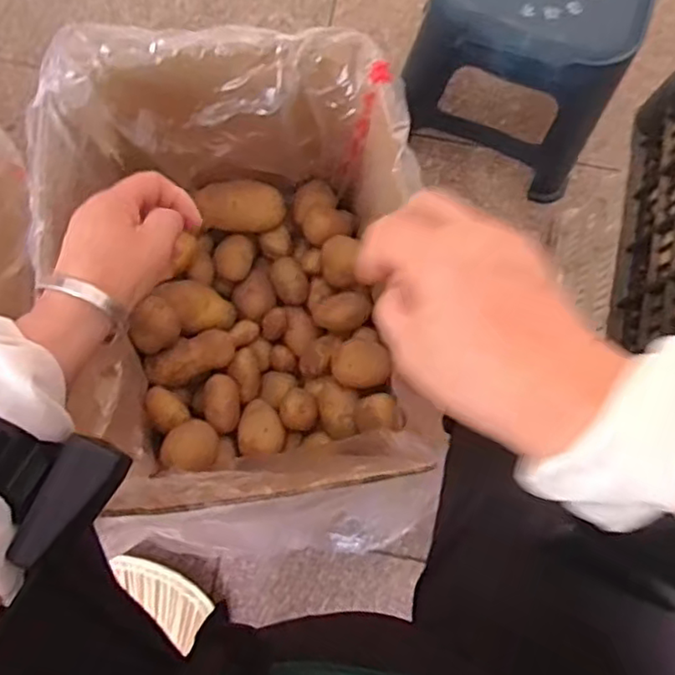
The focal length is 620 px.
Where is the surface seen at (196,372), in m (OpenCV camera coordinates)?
(-0.163, 0.040, 0.723)

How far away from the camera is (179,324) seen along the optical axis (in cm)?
72.1

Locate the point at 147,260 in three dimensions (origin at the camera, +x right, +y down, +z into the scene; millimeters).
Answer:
(-113, -46, 369)

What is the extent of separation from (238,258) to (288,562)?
390mm

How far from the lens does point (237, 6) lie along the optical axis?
3.116 ft

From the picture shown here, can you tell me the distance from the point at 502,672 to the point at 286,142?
0.549 meters

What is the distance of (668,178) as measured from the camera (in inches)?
22.69

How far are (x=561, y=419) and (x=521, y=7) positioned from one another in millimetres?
621

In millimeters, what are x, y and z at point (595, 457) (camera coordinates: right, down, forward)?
(95, 44, 234)

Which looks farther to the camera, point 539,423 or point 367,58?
point 367,58

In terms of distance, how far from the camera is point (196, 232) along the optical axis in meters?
0.777

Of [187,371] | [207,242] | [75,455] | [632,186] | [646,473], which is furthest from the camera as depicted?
[207,242]

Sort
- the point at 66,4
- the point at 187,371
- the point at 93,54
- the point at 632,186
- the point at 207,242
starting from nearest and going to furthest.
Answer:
1. the point at 93,54
2. the point at 632,186
3. the point at 187,371
4. the point at 207,242
5. the point at 66,4

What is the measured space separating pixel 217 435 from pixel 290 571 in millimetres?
217

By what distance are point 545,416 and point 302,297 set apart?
0.575 meters

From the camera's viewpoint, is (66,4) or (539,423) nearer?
(539,423)

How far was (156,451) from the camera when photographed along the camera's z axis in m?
0.683

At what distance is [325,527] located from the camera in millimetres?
724

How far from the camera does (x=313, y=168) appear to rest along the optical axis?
0.767 meters

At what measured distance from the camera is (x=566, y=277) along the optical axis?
81.6cm

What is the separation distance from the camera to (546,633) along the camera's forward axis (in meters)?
0.402

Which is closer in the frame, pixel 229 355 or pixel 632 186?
pixel 632 186
